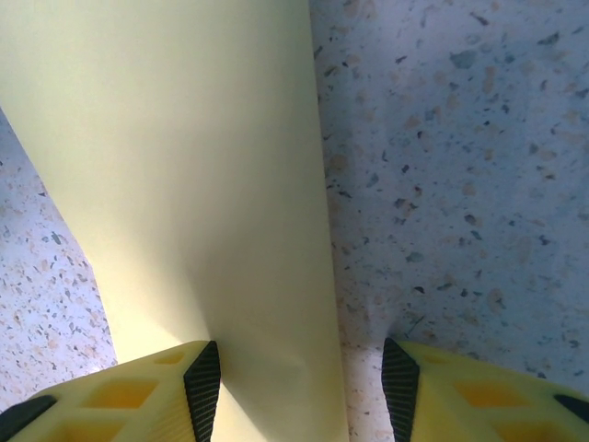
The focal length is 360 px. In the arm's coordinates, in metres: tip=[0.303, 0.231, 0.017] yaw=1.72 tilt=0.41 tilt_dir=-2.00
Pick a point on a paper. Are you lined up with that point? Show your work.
Paper: pixel (185, 184)
Going straight down, the gripper lands at: (308, 345)
Gap right in the picture ≈ -0.035 m
Gap up in the picture ≈ 0.044 m
Picture right, in the arm's axes = (cos(yaw), sin(yaw)) = (cos(1.72), sin(1.72)) = (-0.149, 0.989)
Picture up, in the arm's axes = (-sin(yaw), cos(yaw)) = (-0.989, -0.149)
Move = gap right × picture right + gap up × picture up = -0.035 × (-0.149, 0.989) + 0.044 × (-0.989, -0.149) = (-0.038, -0.041) m
Goal = tip + move = (0.303, 0.231) + (-0.038, -0.041) = (0.265, 0.190) m
Distance to move = √((-0.038)² + (-0.041)²) = 0.056 m
Lined up (within 0.02 m)? 0.056 ≥ 0.02, so no
